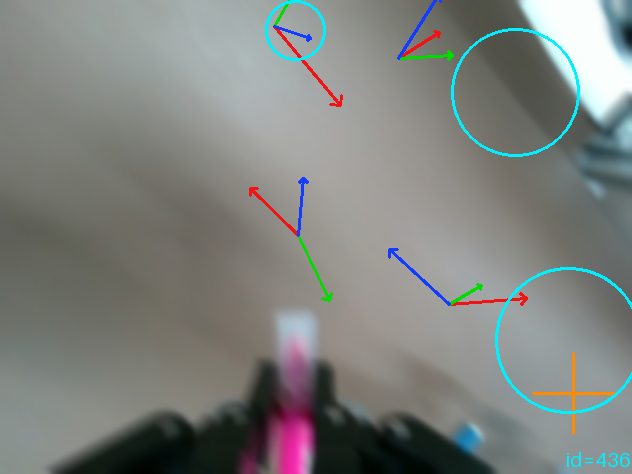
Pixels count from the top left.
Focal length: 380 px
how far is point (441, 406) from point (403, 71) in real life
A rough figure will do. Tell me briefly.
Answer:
The estimated distance from point (441, 406) to point (403, 71) is 0.44 m.
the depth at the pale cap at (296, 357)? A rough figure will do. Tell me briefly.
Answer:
Seen from the camera, the pale cap at (296, 357) lies at a depth of 0.15 m.
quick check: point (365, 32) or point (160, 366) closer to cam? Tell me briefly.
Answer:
Of point (365, 32) and point (160, 366), nearest the camera position is point (365, 32).
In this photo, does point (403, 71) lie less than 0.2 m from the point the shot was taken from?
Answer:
nope
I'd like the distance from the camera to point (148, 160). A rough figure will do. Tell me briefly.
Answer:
Looking through the camera, point (148, 160) is about 0.33 m away.
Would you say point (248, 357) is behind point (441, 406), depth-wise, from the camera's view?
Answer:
nope
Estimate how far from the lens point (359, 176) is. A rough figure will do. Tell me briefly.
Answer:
The camera is separated from point (359, 176) by 0.38 m.
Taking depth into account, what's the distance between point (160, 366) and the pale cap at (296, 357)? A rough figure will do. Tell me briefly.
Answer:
The pale cap at (296, 357) lies at a distance from point (160, 366) of about 0.32 m.
